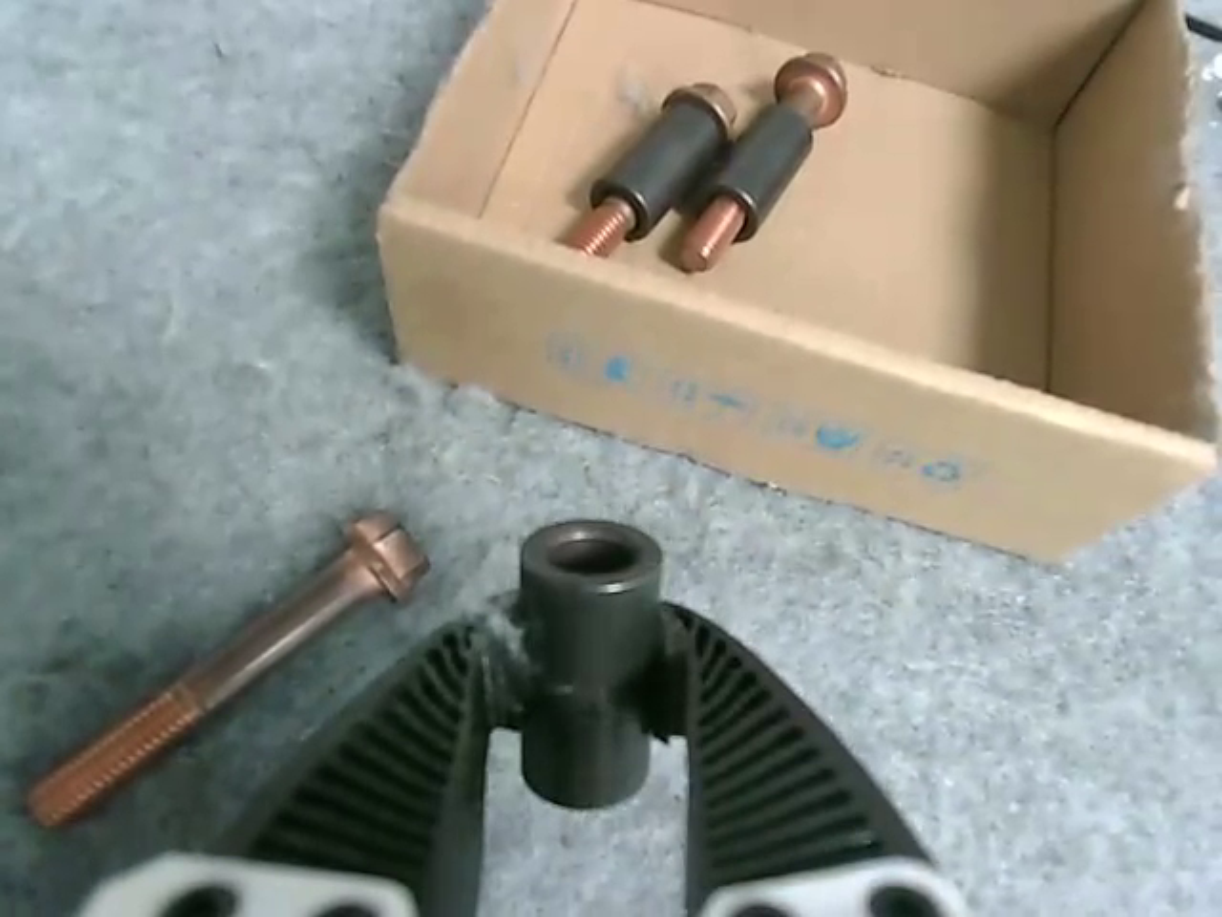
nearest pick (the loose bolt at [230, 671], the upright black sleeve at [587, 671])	upright black sleeve
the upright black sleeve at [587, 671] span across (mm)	18
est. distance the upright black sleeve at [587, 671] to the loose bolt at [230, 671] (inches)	3.1
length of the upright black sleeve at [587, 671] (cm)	3.9
